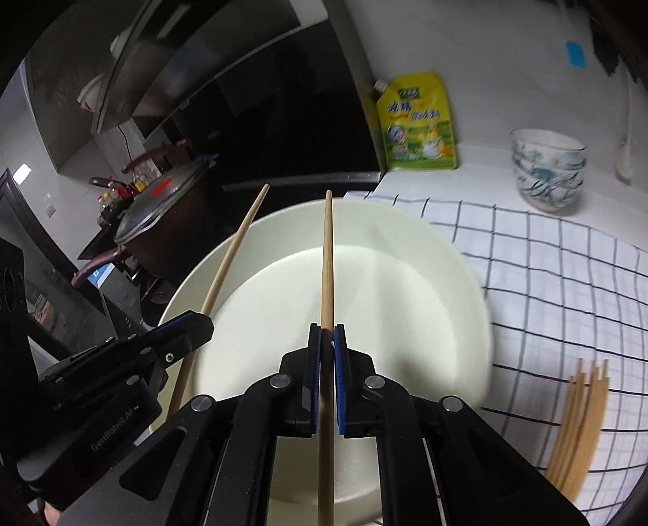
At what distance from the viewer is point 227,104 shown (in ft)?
1.363

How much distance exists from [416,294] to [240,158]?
1.772 feet

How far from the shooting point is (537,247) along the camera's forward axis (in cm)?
20.7

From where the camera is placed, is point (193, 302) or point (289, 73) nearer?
point (193, 302)

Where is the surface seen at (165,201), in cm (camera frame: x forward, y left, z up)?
(25.1, 19.7, 9.2)

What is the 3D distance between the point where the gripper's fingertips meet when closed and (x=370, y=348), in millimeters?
80

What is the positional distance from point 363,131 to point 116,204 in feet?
1.739

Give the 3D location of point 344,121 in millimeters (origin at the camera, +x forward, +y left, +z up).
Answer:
(354, -32, 256)

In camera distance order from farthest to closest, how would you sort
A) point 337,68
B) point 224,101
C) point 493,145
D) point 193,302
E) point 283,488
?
point 224,101 → point 493,145 → point 337,68 → point 193,302 → point 283,488

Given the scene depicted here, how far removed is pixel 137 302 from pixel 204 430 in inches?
22.43

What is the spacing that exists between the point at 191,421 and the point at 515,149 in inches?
15.55

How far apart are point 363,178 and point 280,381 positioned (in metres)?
0.413

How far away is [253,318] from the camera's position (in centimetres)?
25.9

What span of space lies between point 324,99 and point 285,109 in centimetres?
8.7

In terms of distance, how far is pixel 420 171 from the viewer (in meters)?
0.389

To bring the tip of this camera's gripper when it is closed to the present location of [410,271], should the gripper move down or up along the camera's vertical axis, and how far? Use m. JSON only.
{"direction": "up", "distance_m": 0.041}

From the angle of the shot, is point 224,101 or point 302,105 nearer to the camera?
point 302,105

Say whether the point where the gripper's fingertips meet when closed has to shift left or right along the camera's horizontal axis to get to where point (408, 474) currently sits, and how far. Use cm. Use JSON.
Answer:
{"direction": "right", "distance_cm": 1.8}

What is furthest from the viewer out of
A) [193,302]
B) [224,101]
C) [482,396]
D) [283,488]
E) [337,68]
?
[224,101]

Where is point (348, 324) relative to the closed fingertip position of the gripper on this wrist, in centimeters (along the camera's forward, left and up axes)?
(8.8, -2.0, -0.6)

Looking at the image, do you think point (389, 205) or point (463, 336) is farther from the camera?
point (389, 205)

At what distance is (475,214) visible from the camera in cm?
26.3

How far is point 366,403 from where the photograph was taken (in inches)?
2.93

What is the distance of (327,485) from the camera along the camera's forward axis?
0.077 metres

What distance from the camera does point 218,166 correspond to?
60.6cm

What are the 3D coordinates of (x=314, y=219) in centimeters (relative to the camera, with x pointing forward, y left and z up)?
(26.9, 1.2, 6.2)

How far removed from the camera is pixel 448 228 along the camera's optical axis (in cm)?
27.2
